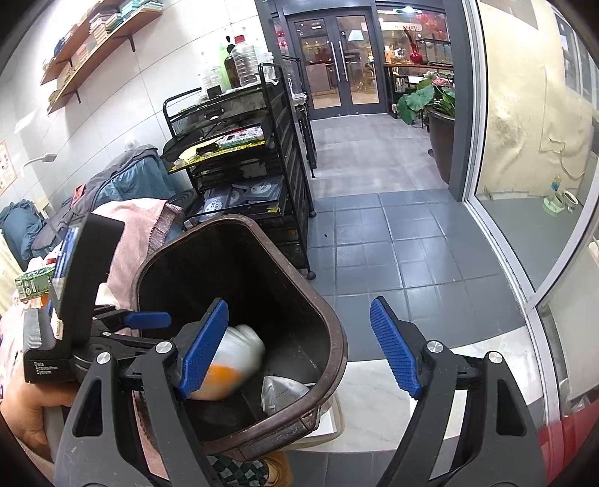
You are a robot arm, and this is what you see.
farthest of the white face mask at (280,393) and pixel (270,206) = Pixel (270,206)
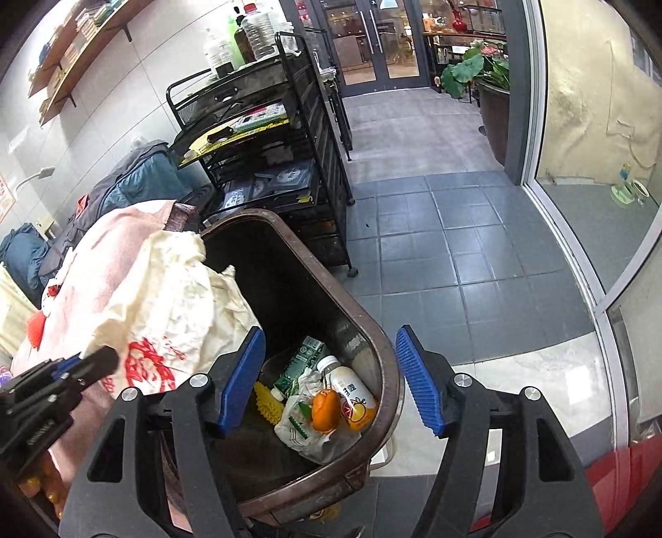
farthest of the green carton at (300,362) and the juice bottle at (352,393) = The green carton
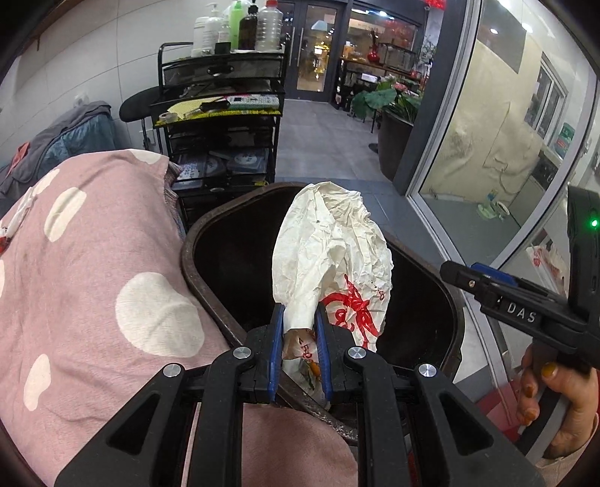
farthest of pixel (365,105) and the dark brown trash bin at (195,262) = Pixel (365,105)
